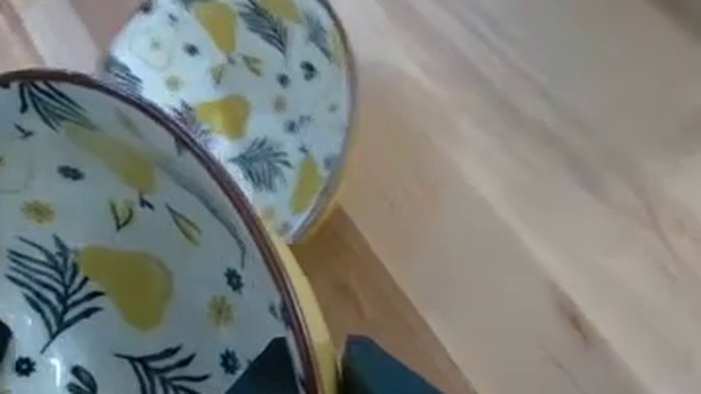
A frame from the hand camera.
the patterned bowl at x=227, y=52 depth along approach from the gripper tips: 0.181 metres.
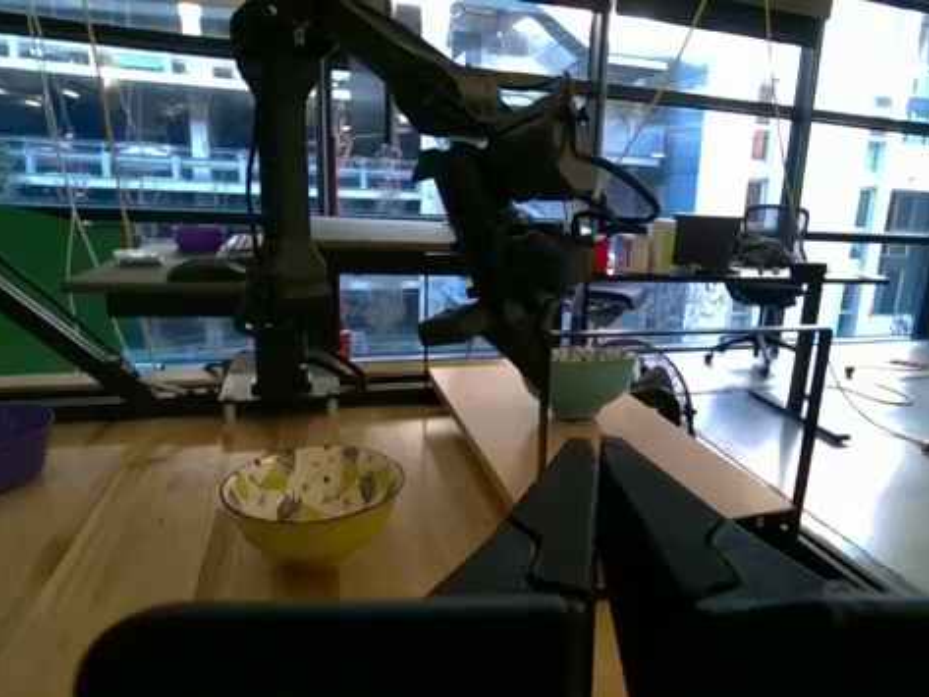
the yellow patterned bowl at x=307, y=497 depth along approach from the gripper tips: 0.316 metres.
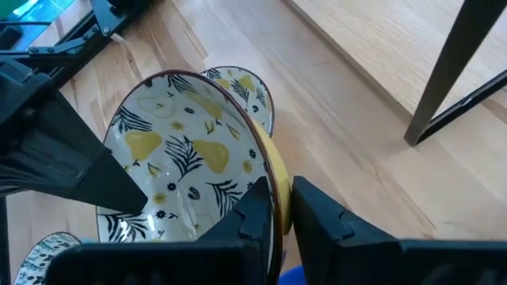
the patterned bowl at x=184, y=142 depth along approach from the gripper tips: 0.044 metres.
